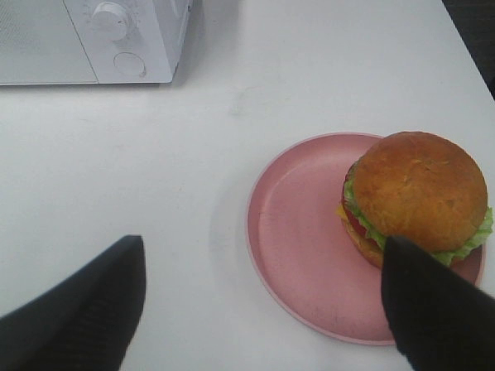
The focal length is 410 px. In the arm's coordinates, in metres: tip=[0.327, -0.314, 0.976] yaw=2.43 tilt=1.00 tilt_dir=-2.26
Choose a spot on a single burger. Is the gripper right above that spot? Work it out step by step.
Single burger: pixel (418, 197)
Where the gripper would land: below the image
Error right in the image ≈ 0.109 m
Error up in the image ≈ 0.103 m
Image right, in the arm's axes = (cos(yaw), sin(yaw)) = (cos(2.43), sin(2.43)) = (-0.757, 0.653)
Image up, in the arm's axes = (-sin(yaw), cos(yaw)) = (-0.653, -0.757)
Move = error right · image right + error up · image up = 0.109 · (-0.757, 0.653) + 0.103 · (-0.653, -0.757) = (-0.150, -0.007) m
Target = tip + move = (0.327, -0.314) + (-0.150, -0.007) = (0.177, -0.321) m
Distance to move = √((-0.150)² + (-0.007)²) = 0.150 m
Lined up (within 0.02 m)? 0.150 ≥ 0.02, so no
